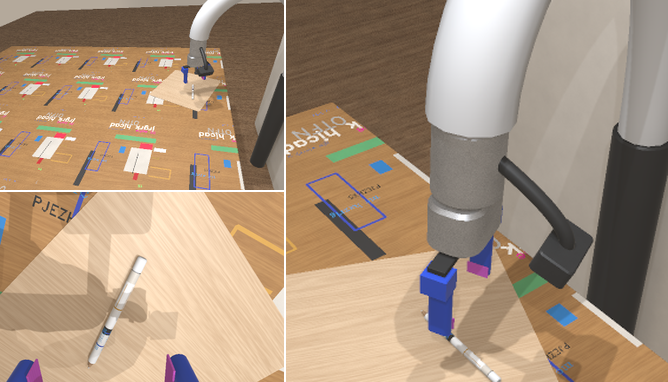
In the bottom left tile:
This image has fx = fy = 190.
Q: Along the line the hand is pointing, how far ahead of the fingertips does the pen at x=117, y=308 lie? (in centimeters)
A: 5.4 cm
